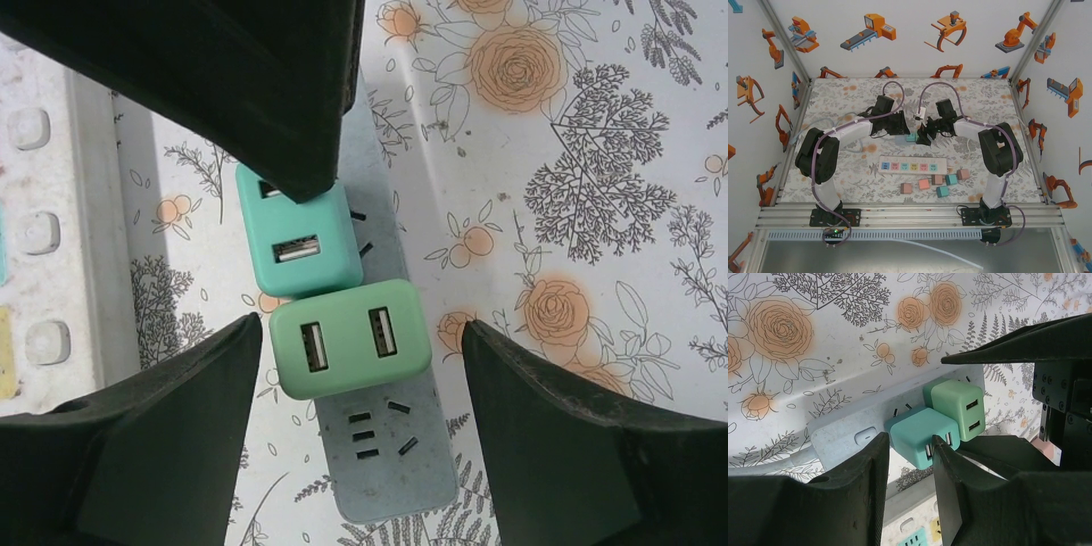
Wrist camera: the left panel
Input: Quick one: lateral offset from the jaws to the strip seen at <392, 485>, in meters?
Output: 0.011 meters to the right
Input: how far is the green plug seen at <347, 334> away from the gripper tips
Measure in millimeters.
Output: 36 millimeters
